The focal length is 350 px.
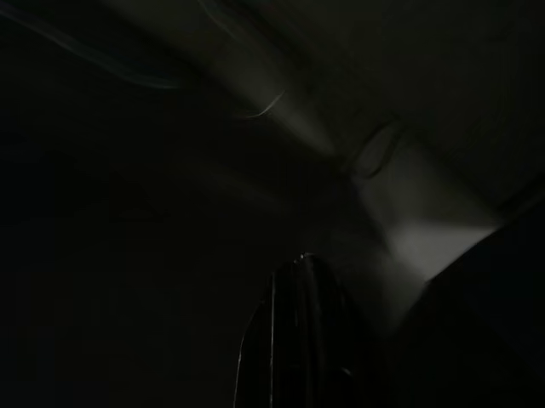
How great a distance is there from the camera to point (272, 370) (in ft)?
0.227

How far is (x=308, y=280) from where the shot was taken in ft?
0.303

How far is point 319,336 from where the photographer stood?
0.076m

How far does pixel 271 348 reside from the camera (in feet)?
0.237
